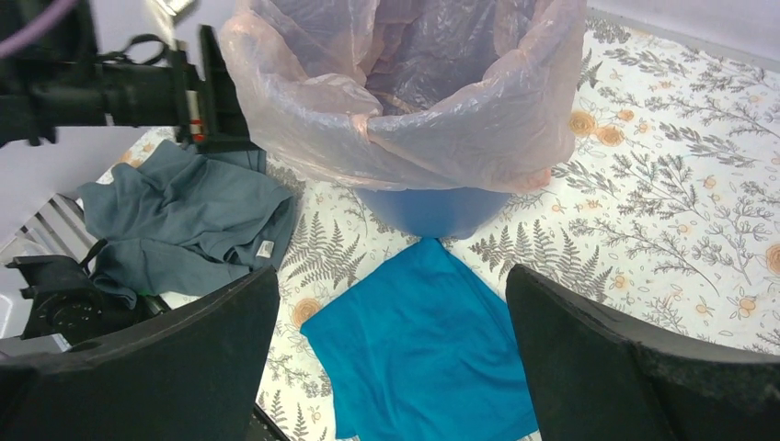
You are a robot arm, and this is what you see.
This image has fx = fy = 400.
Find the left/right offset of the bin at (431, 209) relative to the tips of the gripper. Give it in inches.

1.5 right

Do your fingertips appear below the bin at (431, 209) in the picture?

yes

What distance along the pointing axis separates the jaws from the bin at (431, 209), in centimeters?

18.0

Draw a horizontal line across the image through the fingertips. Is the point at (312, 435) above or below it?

below

